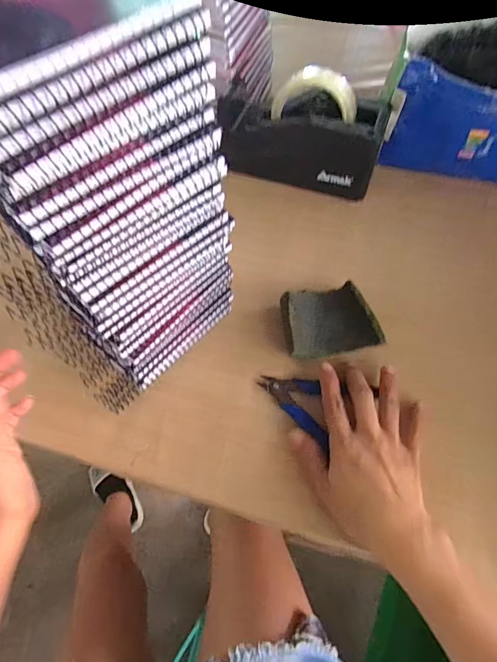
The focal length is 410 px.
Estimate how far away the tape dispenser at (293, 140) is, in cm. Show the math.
Endpoints: (218, 117), (378, 155)
Physical size ~ 19.4 cm
Size in the image = sqrt((378 - 218)**2 + (155 - 117)**2) = 164 px
Distance = focal length * physical size / size in the image = 410 * 19.4 / 164 = 48.5 cm
